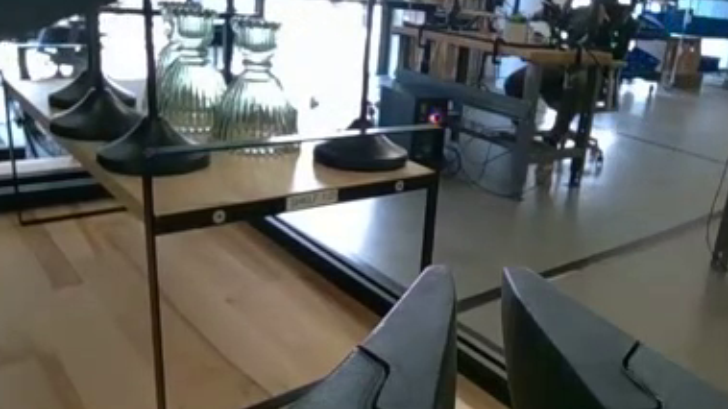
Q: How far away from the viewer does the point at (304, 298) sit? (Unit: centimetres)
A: 56.1 cm.
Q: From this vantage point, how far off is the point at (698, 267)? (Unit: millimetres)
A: 2757 mm.
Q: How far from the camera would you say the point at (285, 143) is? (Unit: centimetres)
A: 45.7 cm.
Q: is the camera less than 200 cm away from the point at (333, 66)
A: Nope.
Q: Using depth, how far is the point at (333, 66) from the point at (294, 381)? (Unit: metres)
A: 4.525 m.
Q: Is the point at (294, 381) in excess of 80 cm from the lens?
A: Nope.
